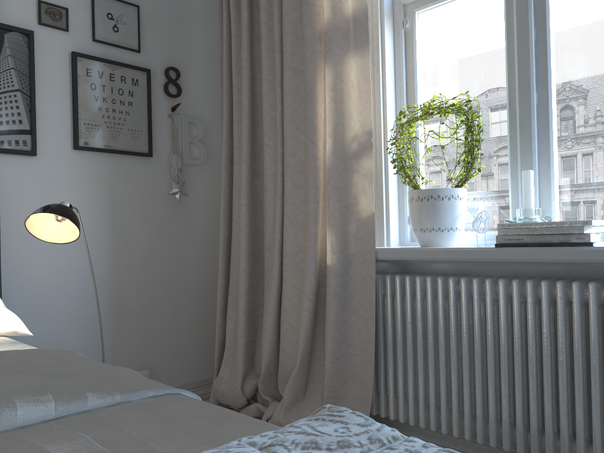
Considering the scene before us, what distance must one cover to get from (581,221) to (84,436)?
1.37m

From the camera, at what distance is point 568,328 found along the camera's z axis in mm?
1551

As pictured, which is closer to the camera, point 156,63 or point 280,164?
point 280,164

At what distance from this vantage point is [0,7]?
203 cm

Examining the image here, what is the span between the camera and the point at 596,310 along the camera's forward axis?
1465 mm

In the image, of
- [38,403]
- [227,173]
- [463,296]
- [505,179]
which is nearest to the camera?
[38,403]

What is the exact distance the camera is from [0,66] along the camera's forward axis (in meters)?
2.02

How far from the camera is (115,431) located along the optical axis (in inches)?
27.5

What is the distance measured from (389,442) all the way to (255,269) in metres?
1.80

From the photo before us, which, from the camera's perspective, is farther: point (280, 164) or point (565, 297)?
point (280, 164)

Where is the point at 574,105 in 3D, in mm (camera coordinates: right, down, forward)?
(908, -436, 1744)

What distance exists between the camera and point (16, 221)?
2061 millimetres

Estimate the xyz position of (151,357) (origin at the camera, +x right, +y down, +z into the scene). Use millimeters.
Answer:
(-708, 574, 2468)

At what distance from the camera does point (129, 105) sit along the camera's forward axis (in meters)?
2.40

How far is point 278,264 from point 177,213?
711 millimetres

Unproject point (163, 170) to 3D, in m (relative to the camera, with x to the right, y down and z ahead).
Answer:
(-0.67, -0.32, 2.53)

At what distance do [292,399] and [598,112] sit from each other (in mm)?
1488

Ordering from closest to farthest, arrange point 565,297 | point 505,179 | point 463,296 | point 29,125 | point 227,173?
point 565,297 < point 463,296 < point 505,179 < point 29,125 < point 227,173

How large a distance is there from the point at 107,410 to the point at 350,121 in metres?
1.45

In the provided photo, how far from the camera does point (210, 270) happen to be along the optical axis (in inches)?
107

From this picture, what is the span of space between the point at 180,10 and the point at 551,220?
2001mm

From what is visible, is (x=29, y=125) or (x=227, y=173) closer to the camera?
(x=29, y=125)

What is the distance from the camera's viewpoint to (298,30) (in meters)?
2.13
